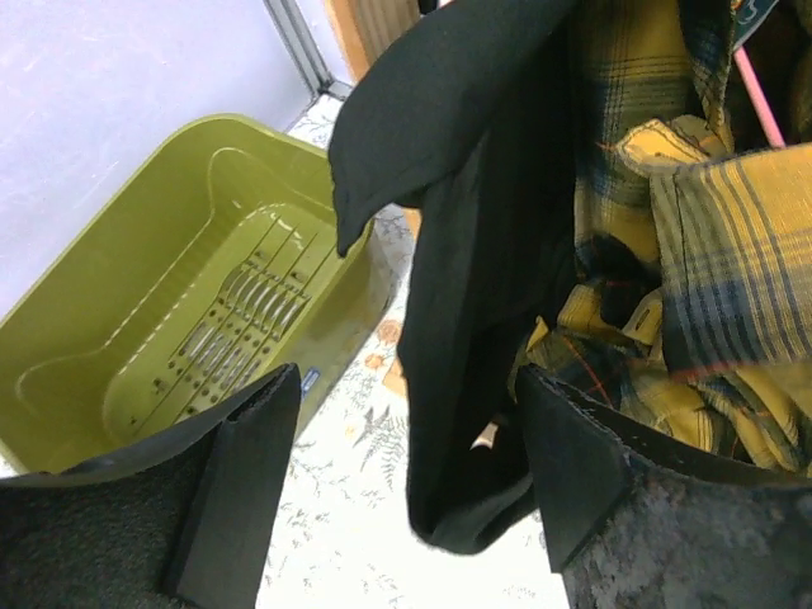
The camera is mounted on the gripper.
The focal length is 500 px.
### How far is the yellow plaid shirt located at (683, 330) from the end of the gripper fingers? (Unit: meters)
approx. 0.080 m

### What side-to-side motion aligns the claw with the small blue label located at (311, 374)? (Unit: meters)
0.095 m to the left

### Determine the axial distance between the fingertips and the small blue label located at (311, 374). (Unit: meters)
approx. 0.178 m

